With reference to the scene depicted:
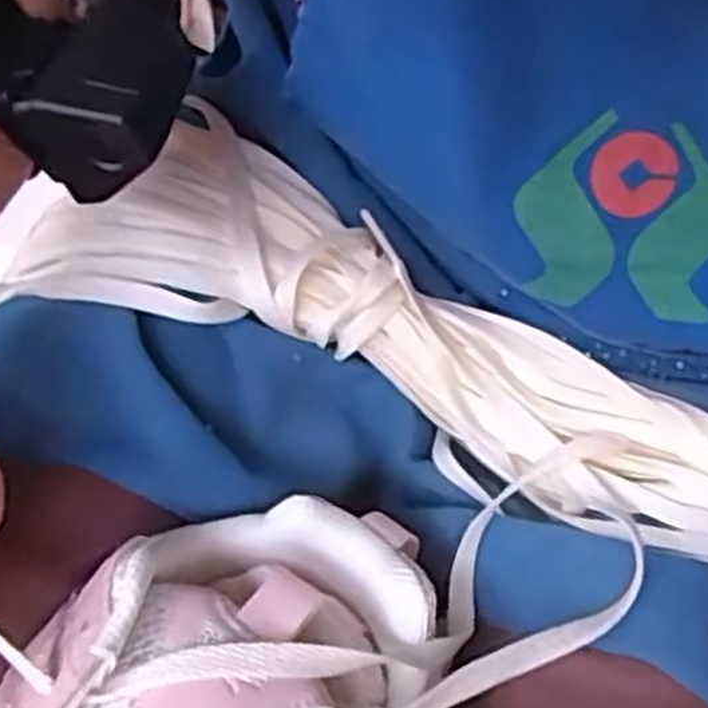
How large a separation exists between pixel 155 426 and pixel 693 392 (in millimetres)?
178

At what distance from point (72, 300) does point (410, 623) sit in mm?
148

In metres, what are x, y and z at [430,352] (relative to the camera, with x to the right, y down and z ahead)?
(0.027, 0.000, 0.334)

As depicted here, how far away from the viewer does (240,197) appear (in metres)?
0.344

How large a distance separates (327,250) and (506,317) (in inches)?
2.62

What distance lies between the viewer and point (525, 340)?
1.099 ft

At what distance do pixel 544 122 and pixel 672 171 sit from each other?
0.131 feet

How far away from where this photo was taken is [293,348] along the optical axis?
0.339m

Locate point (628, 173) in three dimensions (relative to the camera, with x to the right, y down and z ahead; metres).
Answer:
(0.080, -0.052, 0.277)

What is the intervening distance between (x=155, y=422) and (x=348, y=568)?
0.075 m

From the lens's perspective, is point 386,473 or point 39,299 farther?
point 386,473

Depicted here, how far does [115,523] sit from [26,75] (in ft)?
0.432

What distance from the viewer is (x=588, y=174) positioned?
280mm

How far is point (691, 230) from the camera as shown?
0.282 meters

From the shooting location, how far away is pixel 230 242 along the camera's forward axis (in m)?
0.331

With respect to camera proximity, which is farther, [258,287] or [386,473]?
[386,473]

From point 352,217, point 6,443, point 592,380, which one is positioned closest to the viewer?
point 6,443

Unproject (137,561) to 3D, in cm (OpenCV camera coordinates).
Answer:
(-5.5, 5.3, 25.7)

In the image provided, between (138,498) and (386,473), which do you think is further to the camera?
(386,473)

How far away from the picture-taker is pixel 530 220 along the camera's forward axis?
287mm

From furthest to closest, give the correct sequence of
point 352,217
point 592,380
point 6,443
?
1. point 352,217
2. point 592,380
3. point 6,443

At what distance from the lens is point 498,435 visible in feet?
1.097

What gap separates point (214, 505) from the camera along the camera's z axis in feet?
1.034
